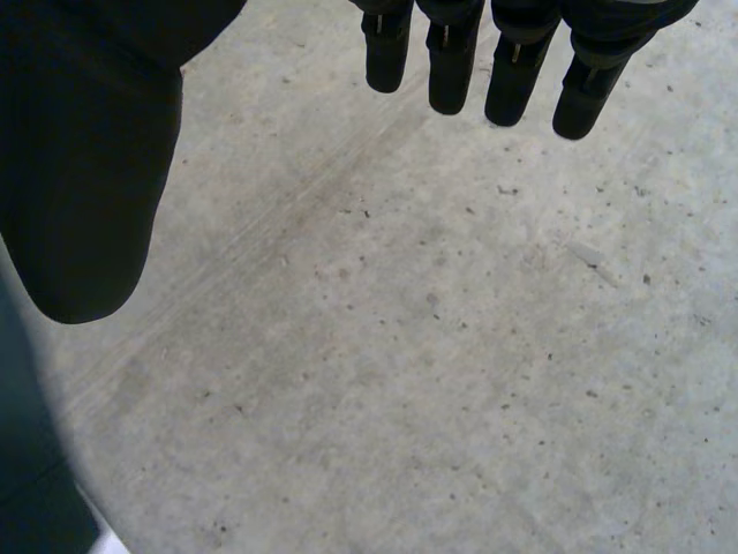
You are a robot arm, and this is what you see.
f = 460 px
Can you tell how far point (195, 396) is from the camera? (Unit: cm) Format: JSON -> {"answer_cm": 49.2}
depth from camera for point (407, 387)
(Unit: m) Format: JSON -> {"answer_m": 0.493}
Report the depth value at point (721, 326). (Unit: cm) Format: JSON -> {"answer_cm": 51.1}
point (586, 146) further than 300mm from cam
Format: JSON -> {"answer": true}
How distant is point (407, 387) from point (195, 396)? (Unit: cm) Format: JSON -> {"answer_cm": 23.1}
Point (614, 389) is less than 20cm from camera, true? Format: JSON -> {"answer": false}
